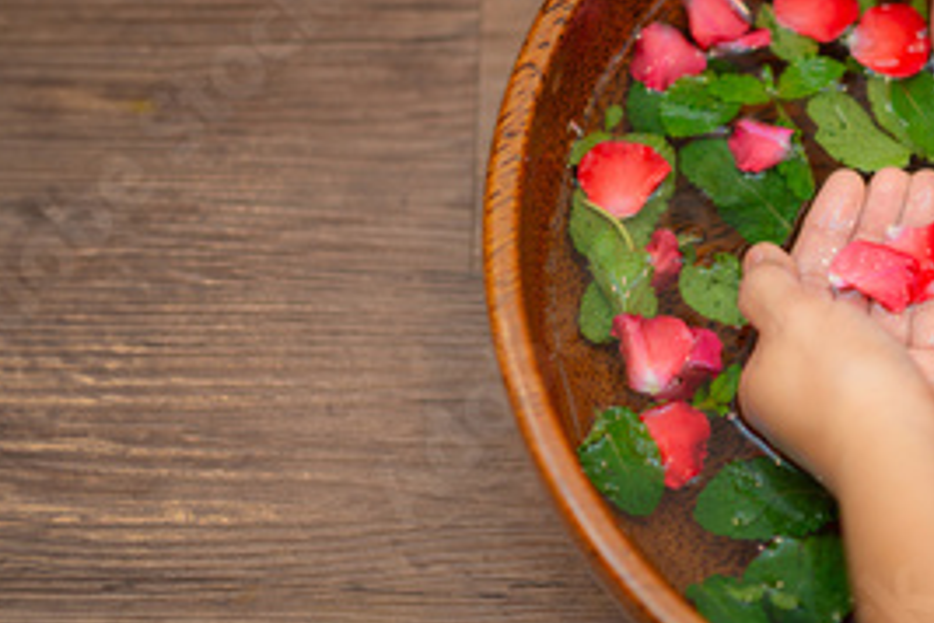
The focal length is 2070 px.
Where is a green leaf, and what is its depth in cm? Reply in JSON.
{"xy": [764, 502], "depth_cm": 75.6}
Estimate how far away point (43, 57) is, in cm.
95.1
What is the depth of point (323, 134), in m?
0.931
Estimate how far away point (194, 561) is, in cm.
85.9
